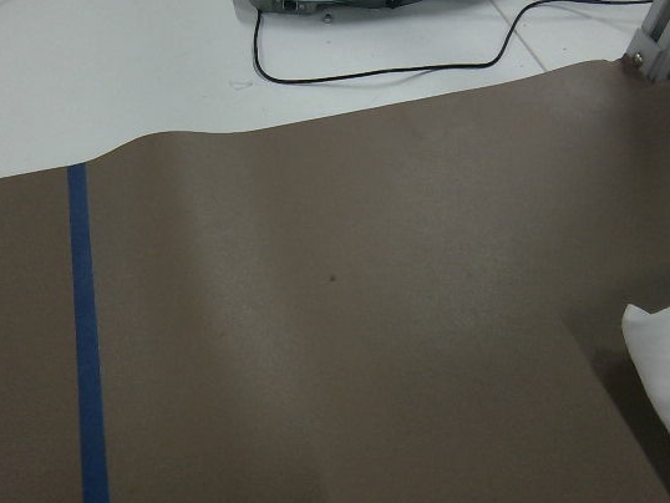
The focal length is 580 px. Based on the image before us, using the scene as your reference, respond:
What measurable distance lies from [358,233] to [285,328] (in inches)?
2.67

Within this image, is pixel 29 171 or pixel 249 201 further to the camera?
pixel 29 171

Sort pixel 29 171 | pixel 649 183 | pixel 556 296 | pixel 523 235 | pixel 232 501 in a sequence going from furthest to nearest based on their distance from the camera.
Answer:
pixel 29 171, pixel 649 183, pixel 523 235, pixel 556 296, pixel 232 501

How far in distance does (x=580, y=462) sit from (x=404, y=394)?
0.262 feet

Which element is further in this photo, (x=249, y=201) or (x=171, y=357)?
(x=249, y=201)

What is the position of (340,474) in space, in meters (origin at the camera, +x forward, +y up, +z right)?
(0.241, -0.093, 0.002)

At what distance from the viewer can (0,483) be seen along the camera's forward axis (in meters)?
0.238

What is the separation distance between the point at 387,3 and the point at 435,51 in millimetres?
84

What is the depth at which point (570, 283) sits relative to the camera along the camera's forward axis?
29.6 cm

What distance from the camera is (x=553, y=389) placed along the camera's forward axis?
0.263 m

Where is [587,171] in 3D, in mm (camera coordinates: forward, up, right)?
(342, 48, 151)

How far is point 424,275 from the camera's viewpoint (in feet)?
0.978

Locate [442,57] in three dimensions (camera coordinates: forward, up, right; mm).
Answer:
(571, 192, 107)

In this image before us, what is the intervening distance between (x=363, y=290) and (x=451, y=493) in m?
0.103

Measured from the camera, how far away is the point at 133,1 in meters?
0.616

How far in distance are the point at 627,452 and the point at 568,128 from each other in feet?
0.663

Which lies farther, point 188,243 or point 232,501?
point 188,243

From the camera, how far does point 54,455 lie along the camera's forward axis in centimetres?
24.5

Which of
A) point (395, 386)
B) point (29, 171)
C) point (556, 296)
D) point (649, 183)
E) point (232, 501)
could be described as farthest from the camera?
point (29, 171)

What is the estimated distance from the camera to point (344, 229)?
315 mm

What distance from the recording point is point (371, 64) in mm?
564

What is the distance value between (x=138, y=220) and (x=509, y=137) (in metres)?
0.225

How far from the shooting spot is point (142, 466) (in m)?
0.243
